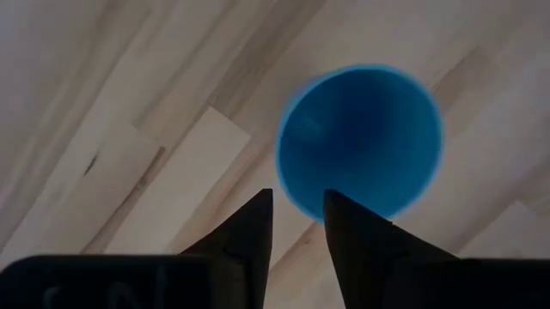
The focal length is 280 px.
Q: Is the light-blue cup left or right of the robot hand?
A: Right
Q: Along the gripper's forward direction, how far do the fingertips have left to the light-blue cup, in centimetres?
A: Roughly 9.3 centimeters
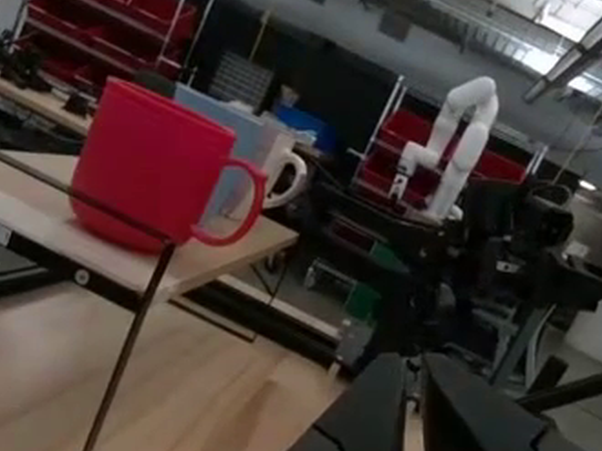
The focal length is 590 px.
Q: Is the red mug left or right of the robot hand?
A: Left
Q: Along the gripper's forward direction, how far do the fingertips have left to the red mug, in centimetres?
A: Roughly 26.4 centimeters
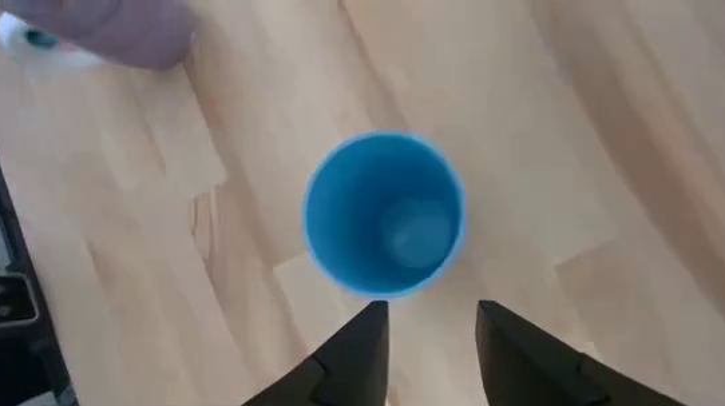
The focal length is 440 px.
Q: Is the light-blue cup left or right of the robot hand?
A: Left
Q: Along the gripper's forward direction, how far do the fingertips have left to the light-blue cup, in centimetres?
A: Roughly 20.0 centimeters
